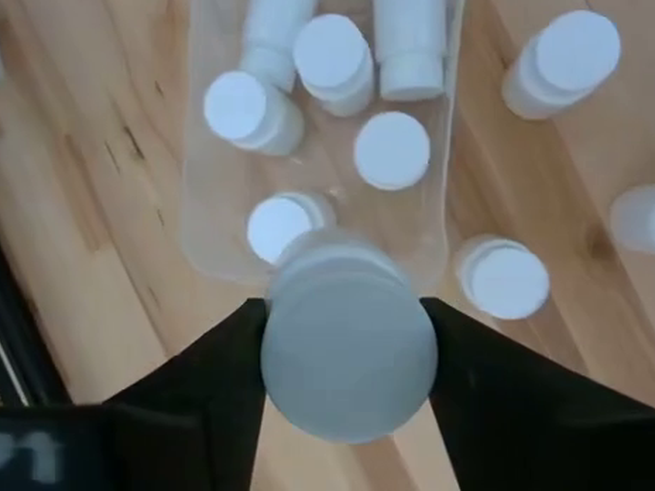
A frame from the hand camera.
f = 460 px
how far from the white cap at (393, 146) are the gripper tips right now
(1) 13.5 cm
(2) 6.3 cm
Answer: (1)
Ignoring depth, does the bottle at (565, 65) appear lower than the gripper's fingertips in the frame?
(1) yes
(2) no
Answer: (2)
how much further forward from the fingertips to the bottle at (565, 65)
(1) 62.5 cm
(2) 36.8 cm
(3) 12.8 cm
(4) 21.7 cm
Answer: (3)
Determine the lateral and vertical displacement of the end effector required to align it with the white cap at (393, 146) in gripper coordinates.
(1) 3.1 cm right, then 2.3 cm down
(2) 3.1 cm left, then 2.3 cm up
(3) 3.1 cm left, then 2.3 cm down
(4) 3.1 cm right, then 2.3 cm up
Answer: (4)
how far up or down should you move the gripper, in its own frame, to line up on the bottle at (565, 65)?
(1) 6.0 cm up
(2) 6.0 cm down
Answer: (1)
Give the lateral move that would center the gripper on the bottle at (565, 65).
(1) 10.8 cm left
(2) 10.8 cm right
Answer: (2)
